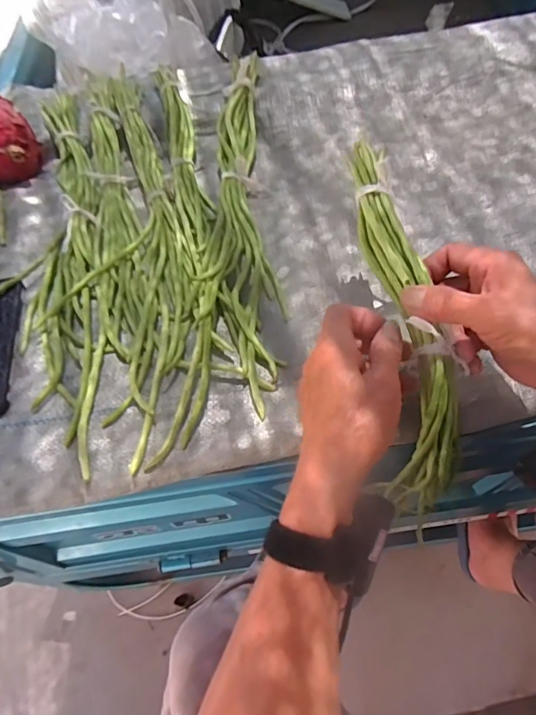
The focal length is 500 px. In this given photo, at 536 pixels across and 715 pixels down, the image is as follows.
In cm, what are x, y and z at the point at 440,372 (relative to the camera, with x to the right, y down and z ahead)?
(13.1, 1.2, 35.7)

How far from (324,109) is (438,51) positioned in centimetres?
19.5

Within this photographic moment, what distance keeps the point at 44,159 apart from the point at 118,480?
1.668 feet

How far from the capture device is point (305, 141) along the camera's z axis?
0.678 meters

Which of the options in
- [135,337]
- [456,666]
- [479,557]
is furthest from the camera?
[456,666]

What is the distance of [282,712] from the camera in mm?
280

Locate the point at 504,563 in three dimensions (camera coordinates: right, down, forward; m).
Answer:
(0.366, 0.319, 0.705)

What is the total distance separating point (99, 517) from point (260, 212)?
0.397 metres

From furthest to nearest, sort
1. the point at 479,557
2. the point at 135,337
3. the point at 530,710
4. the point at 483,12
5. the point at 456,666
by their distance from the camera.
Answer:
the point at 483,12
the point at 456,666
the point at 479,557
the point at 530,710
the point at 135,337

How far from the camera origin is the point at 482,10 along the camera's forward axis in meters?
1.452

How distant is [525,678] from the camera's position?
0.897 metres

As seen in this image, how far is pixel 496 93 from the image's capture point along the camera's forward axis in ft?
2.192

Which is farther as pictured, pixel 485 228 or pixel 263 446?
pixel 485 228

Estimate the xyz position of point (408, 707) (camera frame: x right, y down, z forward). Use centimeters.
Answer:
(30.1, 74.5, 98.6)

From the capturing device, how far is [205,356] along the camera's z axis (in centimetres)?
47.7

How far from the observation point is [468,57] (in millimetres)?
695

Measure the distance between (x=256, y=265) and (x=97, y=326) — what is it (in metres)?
0.175

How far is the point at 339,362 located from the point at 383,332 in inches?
2.28

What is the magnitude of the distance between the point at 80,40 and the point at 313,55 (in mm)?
429

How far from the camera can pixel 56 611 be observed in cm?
126.5

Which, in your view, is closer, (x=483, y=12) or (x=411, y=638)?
(x=411, y=638)

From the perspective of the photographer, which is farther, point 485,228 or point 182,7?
point 182,7

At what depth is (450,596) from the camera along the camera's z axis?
39.56 inches
